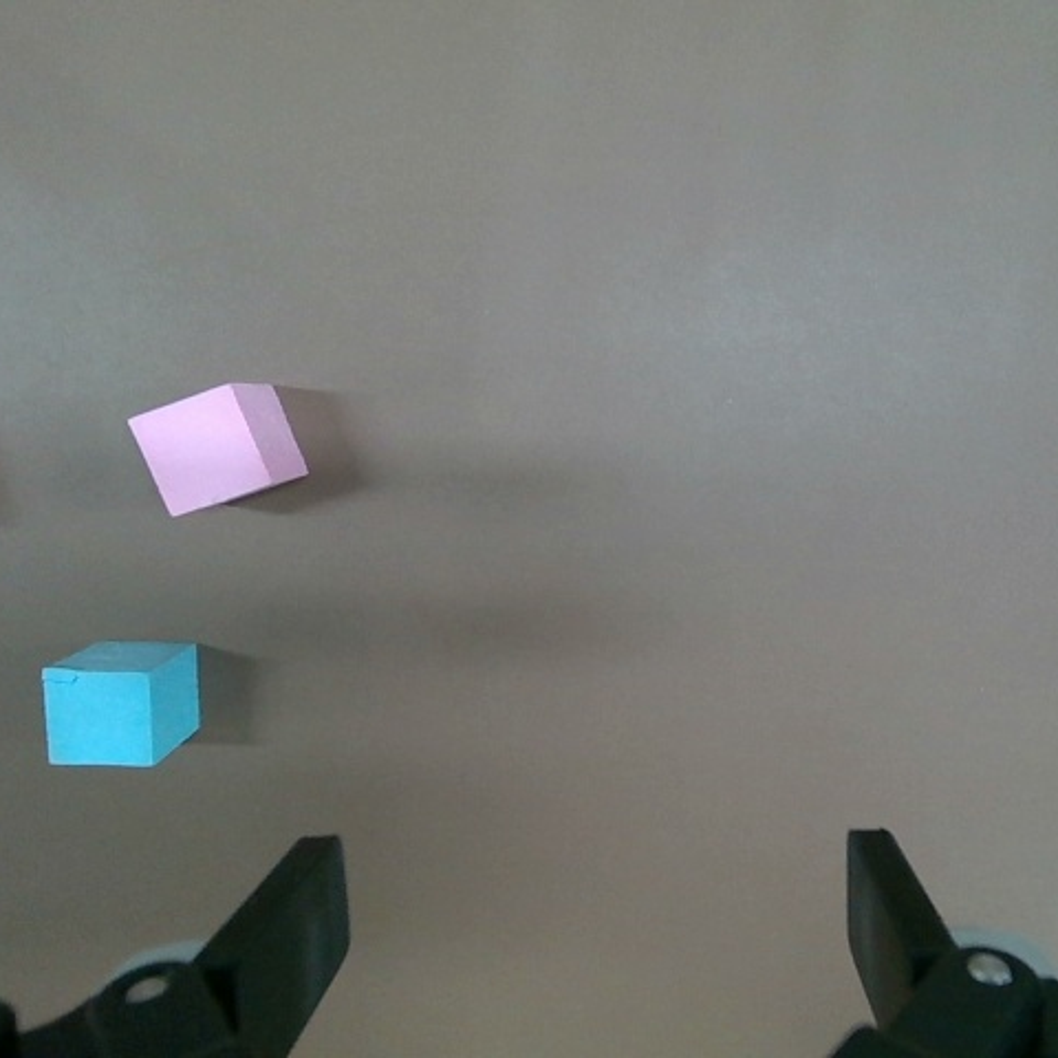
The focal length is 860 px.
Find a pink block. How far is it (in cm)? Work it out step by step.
Pixel: (217, 446)
Edge pixels: (150, 470), (287, 422)
Apparent span = √((287 - 150)² + (470 - 422)²) = 145 px
True span ≈ 7.9 cm
Depth = focal length · true span / apparent span = 860 · 7.9 / 145 = 46.9 cm
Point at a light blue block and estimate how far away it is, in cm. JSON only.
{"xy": [117, 699], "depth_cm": 49.4}
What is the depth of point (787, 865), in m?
0.585
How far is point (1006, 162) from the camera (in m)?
0.513
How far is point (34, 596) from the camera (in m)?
0.543
